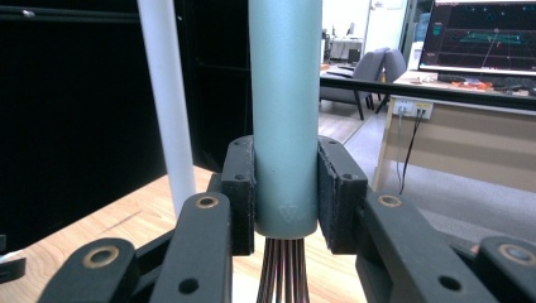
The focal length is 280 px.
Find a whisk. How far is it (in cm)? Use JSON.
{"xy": [286, 126], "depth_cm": 8.6}
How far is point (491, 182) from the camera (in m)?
1.301
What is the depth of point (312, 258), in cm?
44.2
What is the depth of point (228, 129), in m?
1.584
